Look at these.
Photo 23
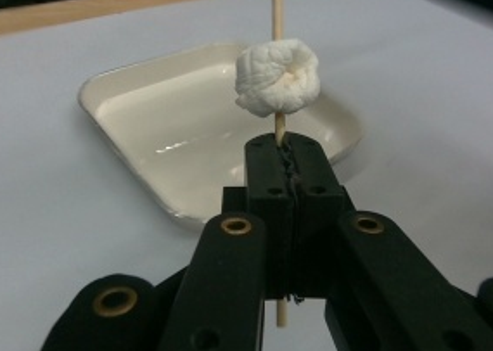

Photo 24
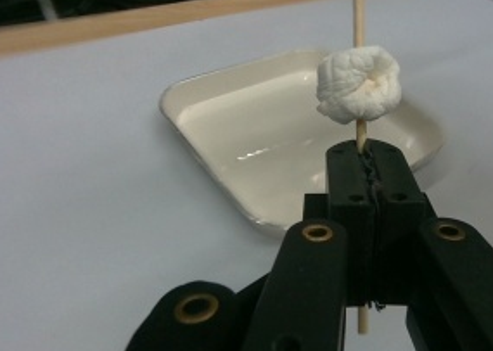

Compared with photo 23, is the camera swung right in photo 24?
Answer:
No.
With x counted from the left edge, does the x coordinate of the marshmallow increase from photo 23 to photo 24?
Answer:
Yes.
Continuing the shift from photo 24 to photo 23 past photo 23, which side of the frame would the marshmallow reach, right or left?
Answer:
Left.
